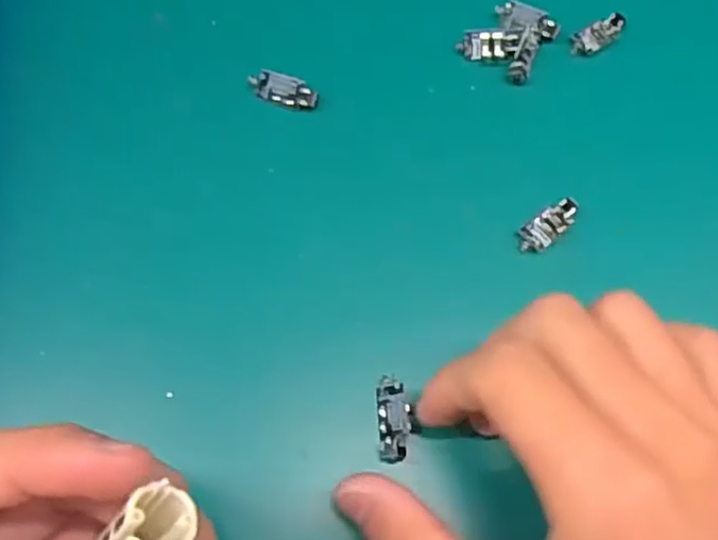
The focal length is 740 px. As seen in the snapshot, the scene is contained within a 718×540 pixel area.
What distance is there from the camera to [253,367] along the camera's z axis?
1.251ft

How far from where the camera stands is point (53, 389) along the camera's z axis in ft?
0.98

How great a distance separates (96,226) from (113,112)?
51 mm

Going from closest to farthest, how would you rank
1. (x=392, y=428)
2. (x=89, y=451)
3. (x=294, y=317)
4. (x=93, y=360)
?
(x=89, y=451), (x=392, y=428), (x=93, y=360), (x=294, y=317)

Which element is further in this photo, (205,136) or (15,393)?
(205,136)

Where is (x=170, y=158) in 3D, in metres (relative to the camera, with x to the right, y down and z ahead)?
(-0.087, -0.051, 0.340)

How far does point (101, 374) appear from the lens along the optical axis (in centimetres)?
31.9

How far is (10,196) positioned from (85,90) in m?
0.06

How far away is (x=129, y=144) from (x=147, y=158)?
0.035ft

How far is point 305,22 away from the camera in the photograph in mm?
373

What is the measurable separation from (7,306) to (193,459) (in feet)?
0.41

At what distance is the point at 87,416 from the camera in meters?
0.31

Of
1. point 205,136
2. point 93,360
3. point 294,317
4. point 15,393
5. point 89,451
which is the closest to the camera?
point 89,451

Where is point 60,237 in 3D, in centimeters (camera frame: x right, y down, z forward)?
(-12.1, -1.3, 29.9)

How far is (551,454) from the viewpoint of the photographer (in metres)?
0.17

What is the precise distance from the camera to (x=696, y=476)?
173 millimetres

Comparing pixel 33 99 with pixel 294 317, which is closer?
pixel 33 99

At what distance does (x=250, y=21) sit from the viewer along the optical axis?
35.9 centimetres

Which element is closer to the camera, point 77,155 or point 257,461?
point 77,155

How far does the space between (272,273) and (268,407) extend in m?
0.07

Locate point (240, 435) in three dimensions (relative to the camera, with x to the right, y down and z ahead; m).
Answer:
(-0.060, 0.084, 0.376)

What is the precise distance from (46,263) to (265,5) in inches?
6.47

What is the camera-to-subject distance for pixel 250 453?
0.38m
